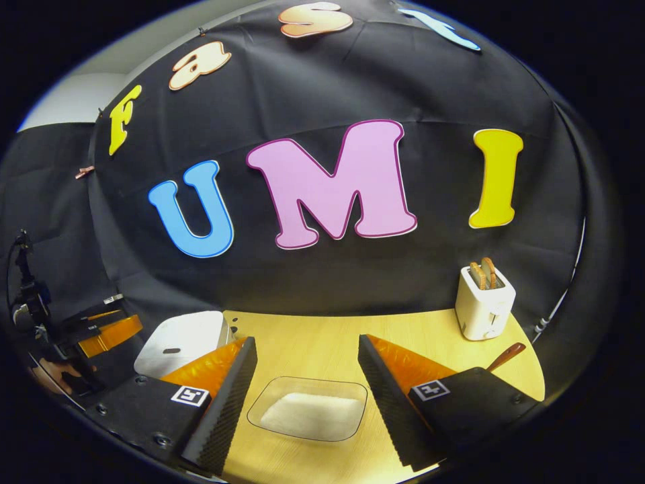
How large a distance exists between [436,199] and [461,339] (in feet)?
1.49

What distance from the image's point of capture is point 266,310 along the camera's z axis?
770 millimetres

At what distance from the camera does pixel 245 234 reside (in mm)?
570

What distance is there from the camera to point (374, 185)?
0.47 metres

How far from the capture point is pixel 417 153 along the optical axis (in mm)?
422

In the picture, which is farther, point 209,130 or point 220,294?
point 220,294

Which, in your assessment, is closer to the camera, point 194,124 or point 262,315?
point 194,124

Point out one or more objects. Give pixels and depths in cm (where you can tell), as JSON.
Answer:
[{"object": "wooden table", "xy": [303, 336], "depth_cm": 67.1}, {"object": "white toaster", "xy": [484, 302]}]

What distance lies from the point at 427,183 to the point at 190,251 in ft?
2.42

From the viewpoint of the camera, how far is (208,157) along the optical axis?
18.12 inches

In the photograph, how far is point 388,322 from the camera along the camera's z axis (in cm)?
67.0

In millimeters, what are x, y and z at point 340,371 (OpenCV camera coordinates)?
(61, 395, 487)

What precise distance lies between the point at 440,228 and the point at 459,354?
1.301 ft

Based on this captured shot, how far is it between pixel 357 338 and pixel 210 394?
2.096 feet

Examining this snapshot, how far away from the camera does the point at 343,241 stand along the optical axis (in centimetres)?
55.8

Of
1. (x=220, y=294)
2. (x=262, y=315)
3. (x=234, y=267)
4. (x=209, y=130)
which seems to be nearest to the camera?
(x=209, y=130)

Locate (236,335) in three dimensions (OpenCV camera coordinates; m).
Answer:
(-0.328, 0.413, 0.719)

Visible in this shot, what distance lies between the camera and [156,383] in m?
0.05
